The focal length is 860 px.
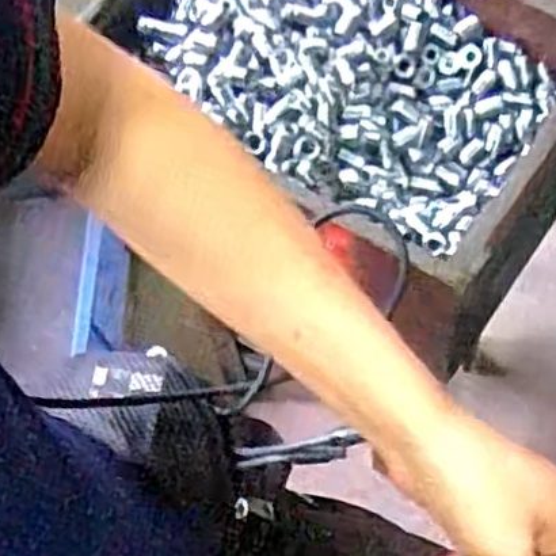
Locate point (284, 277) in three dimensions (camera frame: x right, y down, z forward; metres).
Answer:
(0.003, 0.001, 0.375)

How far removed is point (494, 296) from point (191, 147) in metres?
0.37

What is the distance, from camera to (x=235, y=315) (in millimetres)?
389

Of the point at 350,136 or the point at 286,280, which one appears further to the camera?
the point at 350,136

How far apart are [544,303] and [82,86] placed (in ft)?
2.73

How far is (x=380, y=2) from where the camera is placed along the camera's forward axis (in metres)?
0.65

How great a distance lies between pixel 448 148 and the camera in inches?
25.33

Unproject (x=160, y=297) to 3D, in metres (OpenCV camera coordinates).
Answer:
(-0.139, 0.026, 1.048)

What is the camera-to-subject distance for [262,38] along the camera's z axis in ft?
2.12

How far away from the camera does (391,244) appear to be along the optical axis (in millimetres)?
529

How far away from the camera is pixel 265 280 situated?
378 mm

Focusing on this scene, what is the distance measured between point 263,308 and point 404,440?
0.09 m

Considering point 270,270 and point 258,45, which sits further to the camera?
point 258,45

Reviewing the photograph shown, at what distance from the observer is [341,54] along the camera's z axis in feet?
2.09

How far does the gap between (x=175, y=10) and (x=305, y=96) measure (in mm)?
144

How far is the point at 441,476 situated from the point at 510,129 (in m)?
0.36

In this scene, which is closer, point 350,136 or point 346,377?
point 346,377

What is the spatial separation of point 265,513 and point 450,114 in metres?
0.33

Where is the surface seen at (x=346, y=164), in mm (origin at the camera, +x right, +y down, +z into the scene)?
(49, -77, 609)

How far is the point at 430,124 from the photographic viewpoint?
2.125ft

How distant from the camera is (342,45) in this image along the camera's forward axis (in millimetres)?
639
